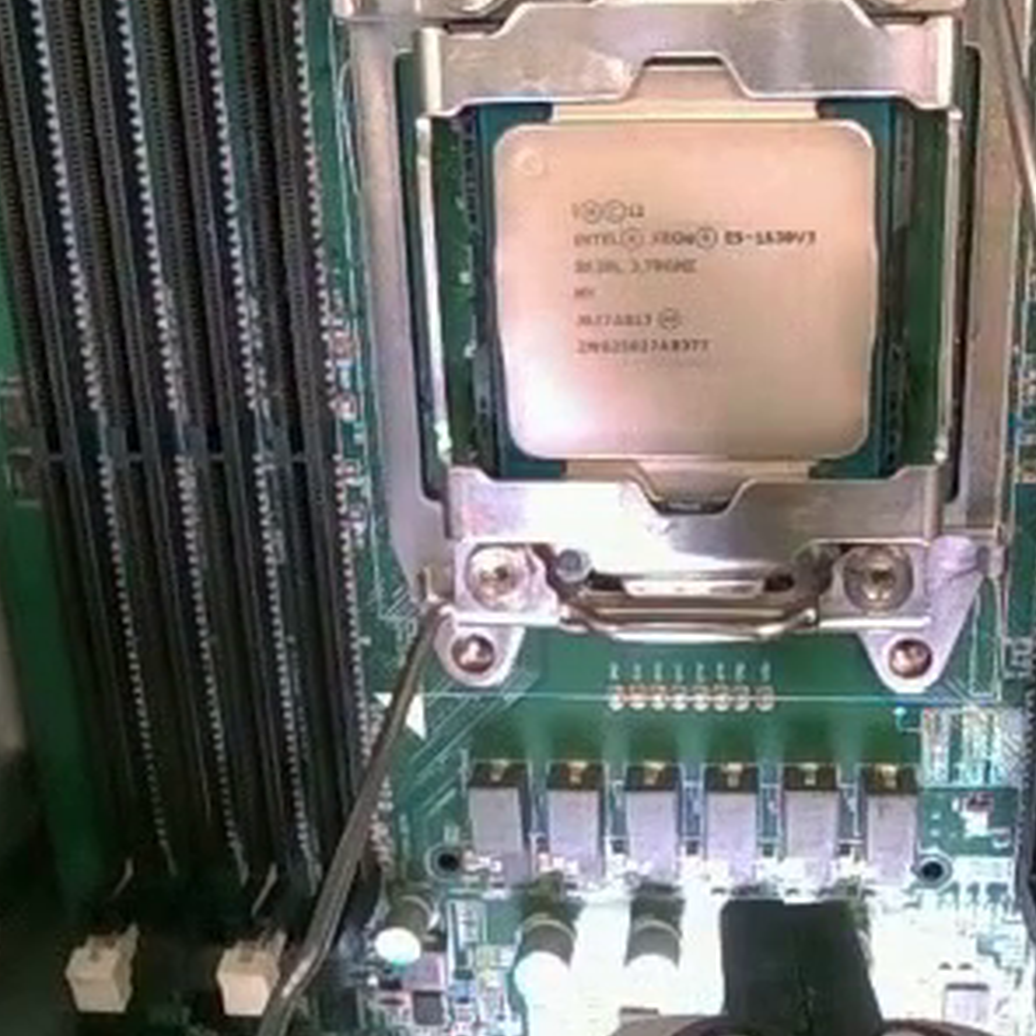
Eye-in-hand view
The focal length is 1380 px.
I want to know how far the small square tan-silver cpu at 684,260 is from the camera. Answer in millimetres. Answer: about 153 mm
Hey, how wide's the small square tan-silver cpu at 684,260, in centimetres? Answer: about 4.3 cm
